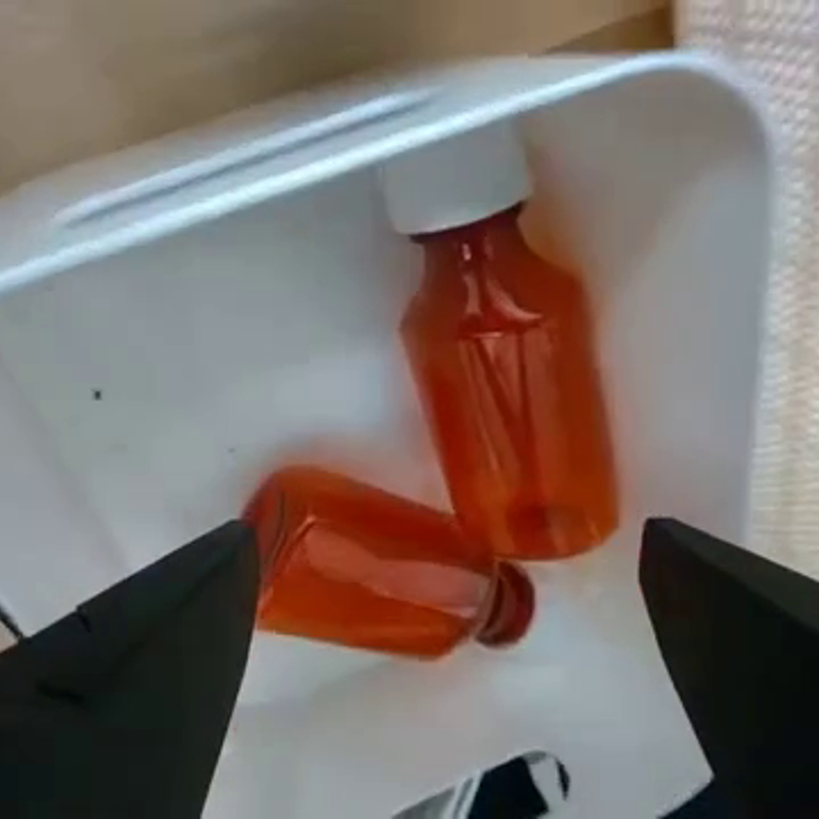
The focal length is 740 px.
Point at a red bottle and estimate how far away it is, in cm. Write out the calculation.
Position in the image: (378, 581)
Opposite edges: (371, 648), (401, 498)
Apparent size = sqrt((401 - 371)^2 + (648 - 498)^2) = 153 px
Real size: about 3.9 cm
Distance from the camera = focal length * real size / apparent size = 740 * 3.9 / 153 = 18.9 cm
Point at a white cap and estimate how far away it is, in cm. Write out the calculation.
Position in the image: (456, 180)
Opposite edges: (385, 205), (523, 159)
Apparent size = sqrt((523 - 385)^2 + (205 - 159)^2) = 145 px
Real size: about 3.1 cm
Distance from the camera = focal length * real size / apparent size = 740 * 3.1 / 145 = 15.8 cm
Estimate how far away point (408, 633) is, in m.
0.194
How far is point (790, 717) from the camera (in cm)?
7.3
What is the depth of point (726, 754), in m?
0.085
